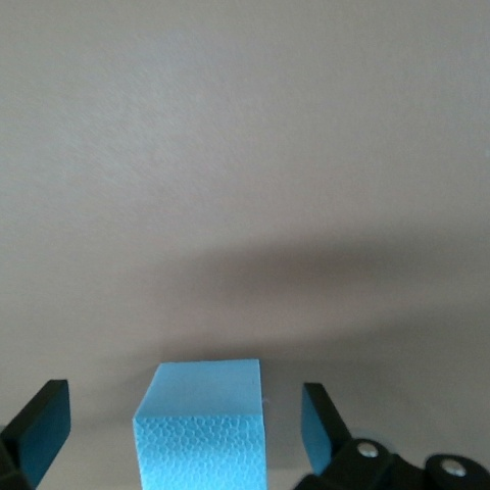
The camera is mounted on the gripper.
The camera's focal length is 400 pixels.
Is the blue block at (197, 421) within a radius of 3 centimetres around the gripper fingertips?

Yes.

